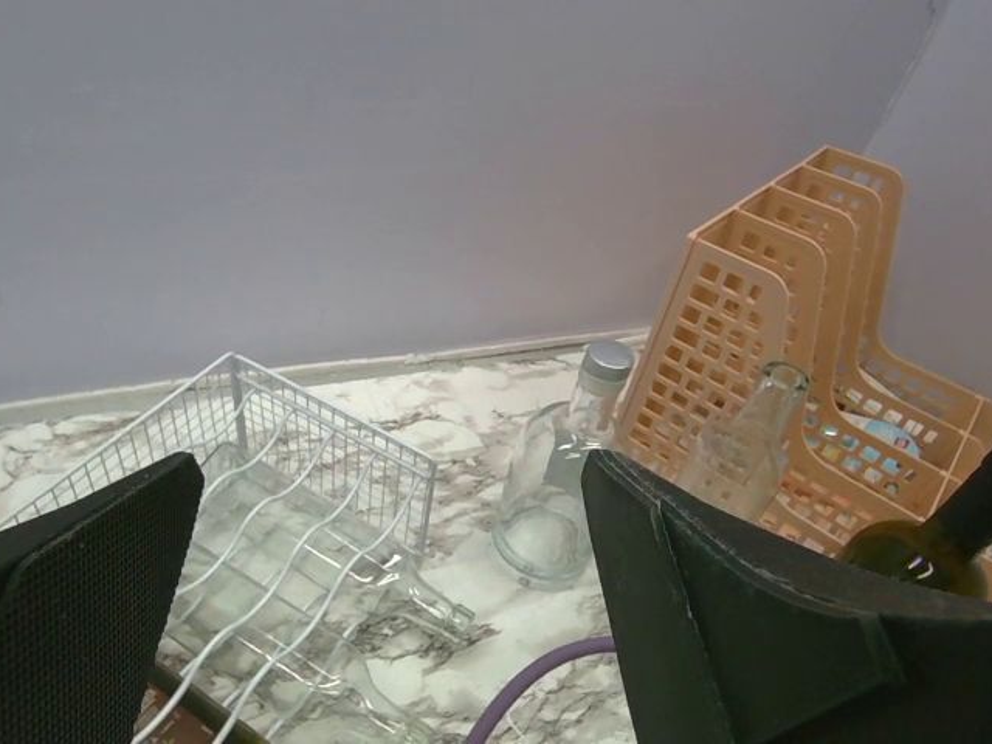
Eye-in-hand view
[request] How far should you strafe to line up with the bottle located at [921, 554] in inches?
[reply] 11.6 inches to the right.
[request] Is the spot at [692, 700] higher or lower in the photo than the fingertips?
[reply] The spot at [692, 700] is lower in the photo.
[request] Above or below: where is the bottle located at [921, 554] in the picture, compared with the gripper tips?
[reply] In the picture, the bottle located at [921, 554] is below the gripper tips.
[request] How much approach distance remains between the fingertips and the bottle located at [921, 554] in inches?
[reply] About 3.4 inches along the axis.
